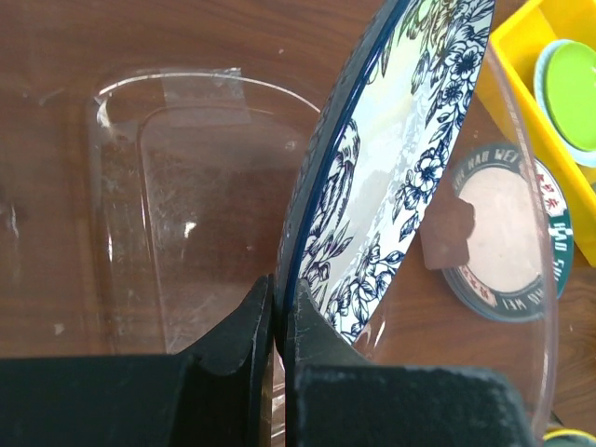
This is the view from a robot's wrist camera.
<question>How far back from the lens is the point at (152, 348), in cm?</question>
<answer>29.2 centimeters.</answer>
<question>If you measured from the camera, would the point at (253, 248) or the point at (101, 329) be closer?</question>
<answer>The point at (101, 329).</answer>
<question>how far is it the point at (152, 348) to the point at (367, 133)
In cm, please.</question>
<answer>24.5 centimeters.</answer>
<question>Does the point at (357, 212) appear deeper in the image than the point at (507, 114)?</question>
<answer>No.</answer>
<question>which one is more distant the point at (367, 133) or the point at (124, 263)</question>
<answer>The point at (124, 263).</answer>
